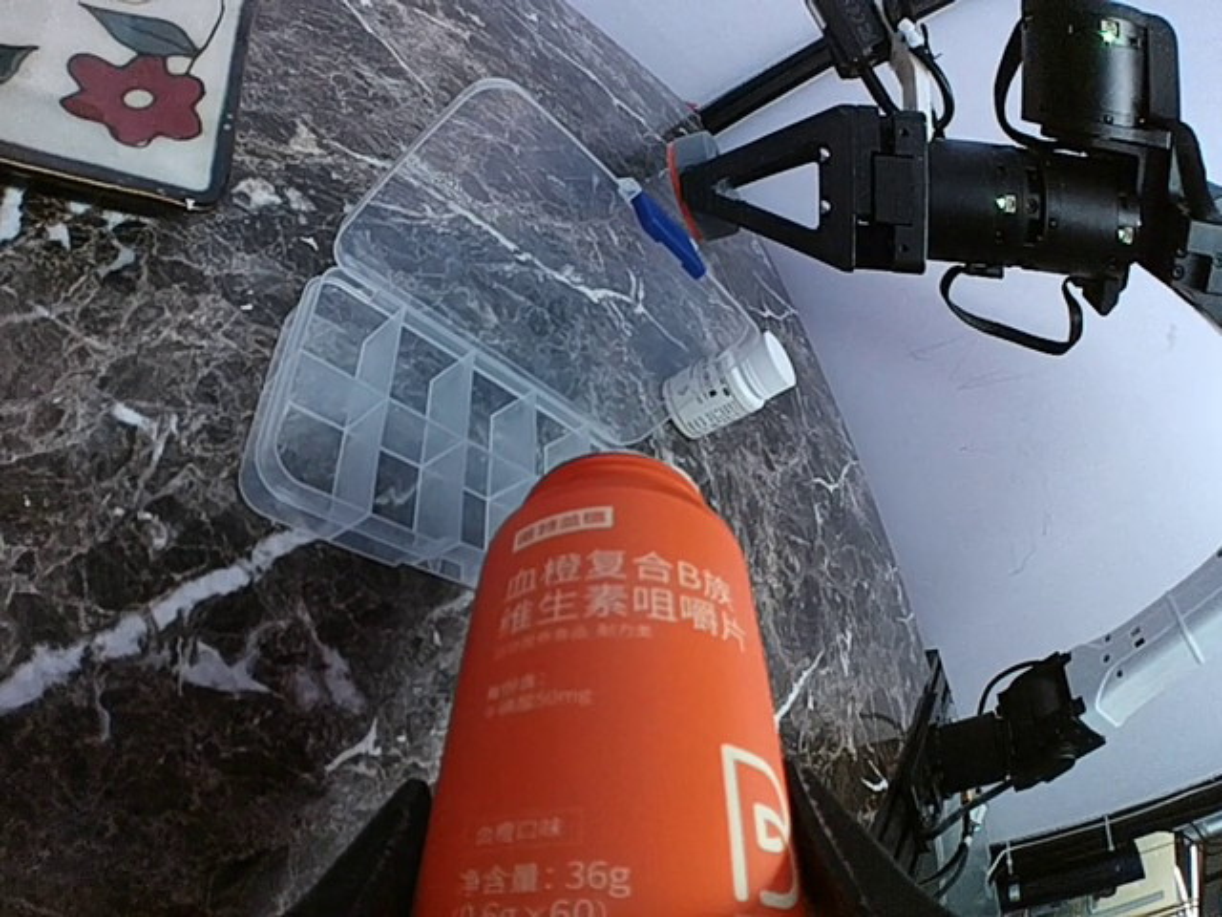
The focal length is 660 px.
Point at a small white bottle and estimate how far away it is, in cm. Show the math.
Location: (715, 392)
Endpoints: (715, 358), (742, 415)
Span in the image = sqrt((742 - 715)**2 + (415 - 358)**2) = 63 px
True span ~ 2.9 cm
Depth = focal length * true span / span in the image = 660 * 2.9 / 63 = 30.4 cm
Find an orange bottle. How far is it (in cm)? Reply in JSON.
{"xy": [613, 784], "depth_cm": 6.7}
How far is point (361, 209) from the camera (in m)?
0.188
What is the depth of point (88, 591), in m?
0.095
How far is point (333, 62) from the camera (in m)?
0.209
